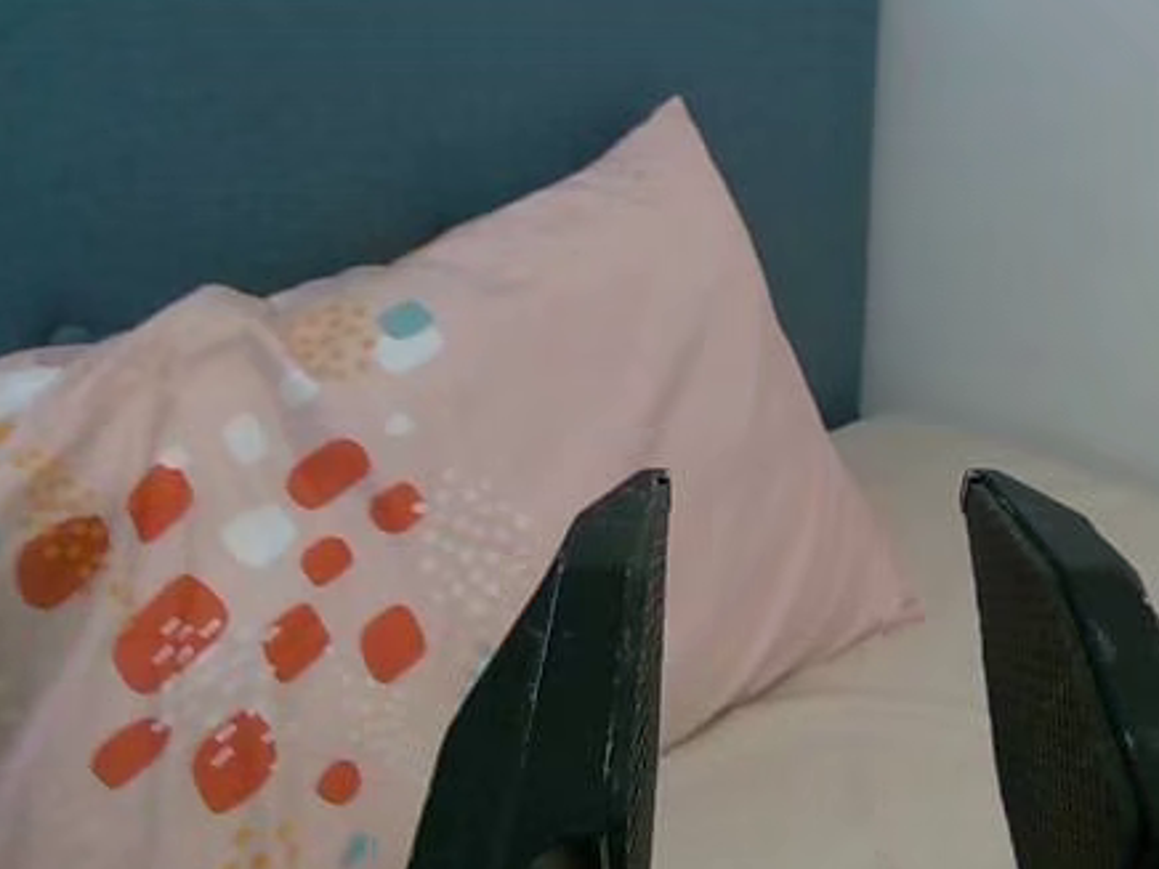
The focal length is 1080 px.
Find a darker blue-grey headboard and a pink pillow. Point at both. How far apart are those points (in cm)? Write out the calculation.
Darker blue-grey headboard: at (136, 99), depth ≈ 53.3 cm
Pink pillow: at (602, 306), depth ≈ 60.9 cm
Offset across the image ≈ 24.6 cm
Depth offset = 60.9 - 53.3 = 7.6 cm
Total distance = √(offset across the image² + depth offset²) = √(24.6² + 7.6²) = 25.7 cm
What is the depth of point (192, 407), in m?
0.472
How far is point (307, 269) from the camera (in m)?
0.621
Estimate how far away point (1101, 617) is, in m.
0.082
